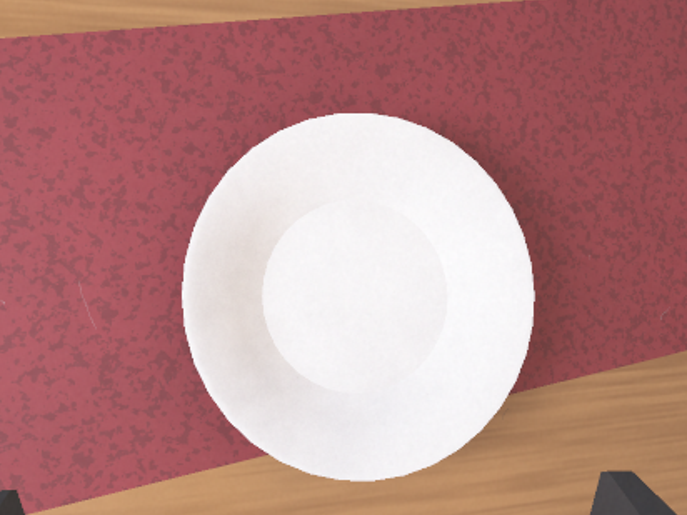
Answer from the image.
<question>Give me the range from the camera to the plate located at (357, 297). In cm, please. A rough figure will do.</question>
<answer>About 27 centimetres</answer>
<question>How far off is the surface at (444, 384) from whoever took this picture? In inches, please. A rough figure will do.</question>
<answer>About 10 inches</answer>
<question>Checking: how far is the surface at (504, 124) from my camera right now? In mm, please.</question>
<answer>About 301 millimetres</answer>
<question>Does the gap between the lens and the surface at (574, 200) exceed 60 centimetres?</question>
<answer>No</answer>
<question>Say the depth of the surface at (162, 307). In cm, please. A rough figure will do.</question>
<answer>About 24 centimetres</answer>
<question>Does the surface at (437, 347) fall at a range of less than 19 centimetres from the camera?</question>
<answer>No</answer>
